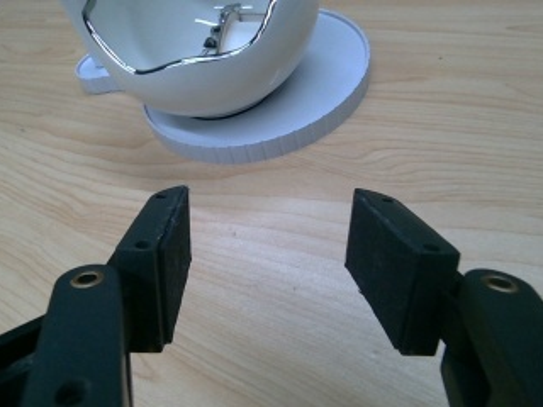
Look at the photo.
Of the bowl located at <221, 80> and the spot at <11, 97>, which lies nearer to the camera?
Answer:
The bowl located at <221, 80>.
Need depth of the spot at <506, 124> from the camera. (in millimetres) A rough figure will do.
Answer:
215 mm.
what is distance of the spot at <294, 116> to the camera
(in millimetres) A rough figure will do.
Answer:
228 mm.
Along the viewing direction, how far away is the spot at <404, 78> (millimetres)? A rough figure will do.
Answer:
252 mm.
Camera distance of the spot at <133, 306> (millimetres)? A rough figure will do.
Answer:
72 mm.
What's the distance to the spot at <68, 309> from the camera position (millimetres)? A rough figure will do.
Answer:
58 mm.
What distance is the spot at <262, 353> from the camera at (millimetres)? A rough figure will do.
Answer:
162 mm.
